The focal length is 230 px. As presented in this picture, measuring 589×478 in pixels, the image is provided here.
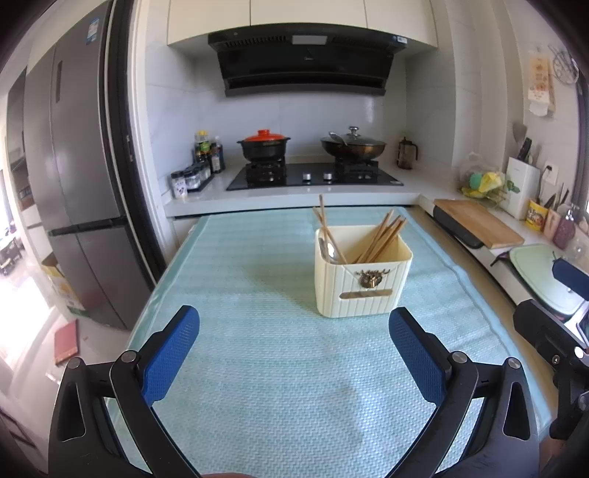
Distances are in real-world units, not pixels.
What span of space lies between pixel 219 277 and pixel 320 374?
0.318 metres

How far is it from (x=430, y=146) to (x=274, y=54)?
89.7 centimetres

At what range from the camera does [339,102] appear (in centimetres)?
108.6

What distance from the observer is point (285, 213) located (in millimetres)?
773

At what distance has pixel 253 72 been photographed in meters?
0.876

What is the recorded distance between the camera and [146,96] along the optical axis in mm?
557

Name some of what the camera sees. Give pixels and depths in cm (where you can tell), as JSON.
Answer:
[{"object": "grey refrigerator", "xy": [74, 177]}, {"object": "glossy floor", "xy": [22, 331]}, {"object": "white counter", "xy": [295, 193], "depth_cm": 79.5}]

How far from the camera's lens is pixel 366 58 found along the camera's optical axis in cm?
80.2

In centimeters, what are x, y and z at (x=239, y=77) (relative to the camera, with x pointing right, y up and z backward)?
(-26.3, 83.1, -89.0)

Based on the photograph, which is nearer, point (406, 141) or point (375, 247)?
point (375, 247)

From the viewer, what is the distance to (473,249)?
48.8cm

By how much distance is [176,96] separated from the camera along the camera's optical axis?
2.577 feet

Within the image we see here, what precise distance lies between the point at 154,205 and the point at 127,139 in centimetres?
27.1

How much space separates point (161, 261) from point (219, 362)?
673 millimetres

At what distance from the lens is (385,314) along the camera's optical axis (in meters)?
0.394

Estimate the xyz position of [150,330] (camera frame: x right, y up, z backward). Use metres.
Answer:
(-0.280, -0.172, -0.360)

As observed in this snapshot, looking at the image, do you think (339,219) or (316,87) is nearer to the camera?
(339,219)

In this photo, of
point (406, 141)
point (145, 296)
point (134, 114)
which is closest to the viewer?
point (134, 114)
